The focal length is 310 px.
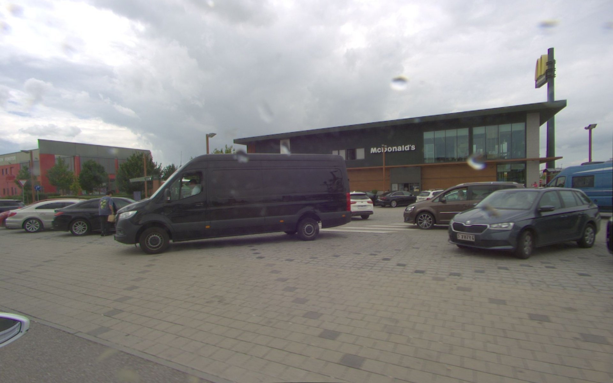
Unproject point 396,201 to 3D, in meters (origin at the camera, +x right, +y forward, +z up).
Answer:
(8.16, 28.45, -0.36)

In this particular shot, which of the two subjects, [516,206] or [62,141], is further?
[62,141]

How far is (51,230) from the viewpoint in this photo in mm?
13999

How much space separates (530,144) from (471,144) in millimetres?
5482

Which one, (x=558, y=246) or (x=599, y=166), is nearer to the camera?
(x=558, y=246)

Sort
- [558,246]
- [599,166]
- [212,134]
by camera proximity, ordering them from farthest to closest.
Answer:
[212,134] → [599,166] → [558,246]

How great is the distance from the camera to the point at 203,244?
943 centimetres

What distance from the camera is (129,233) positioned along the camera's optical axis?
7891 mm

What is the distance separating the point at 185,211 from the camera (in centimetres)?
837

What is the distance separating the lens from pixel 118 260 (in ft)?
24.0

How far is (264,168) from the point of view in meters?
9.19

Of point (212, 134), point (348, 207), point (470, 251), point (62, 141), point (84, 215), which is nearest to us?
point (470, 251)

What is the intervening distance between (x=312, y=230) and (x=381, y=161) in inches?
1275

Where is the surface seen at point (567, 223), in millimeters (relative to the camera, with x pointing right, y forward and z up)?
(5834, 7026, -574)

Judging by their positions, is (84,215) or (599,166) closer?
(84,215)

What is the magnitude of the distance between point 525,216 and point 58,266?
1006 centimetres

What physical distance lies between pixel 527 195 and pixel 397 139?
3175 centimetres

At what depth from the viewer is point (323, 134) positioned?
4266cm

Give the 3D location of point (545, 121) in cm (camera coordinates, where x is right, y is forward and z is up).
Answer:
(2835, 3722, 871)

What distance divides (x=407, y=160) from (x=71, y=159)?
226 ft

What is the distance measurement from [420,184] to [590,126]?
15.9 m

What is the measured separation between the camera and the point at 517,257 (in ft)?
22.3

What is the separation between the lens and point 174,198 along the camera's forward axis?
8.32 metres
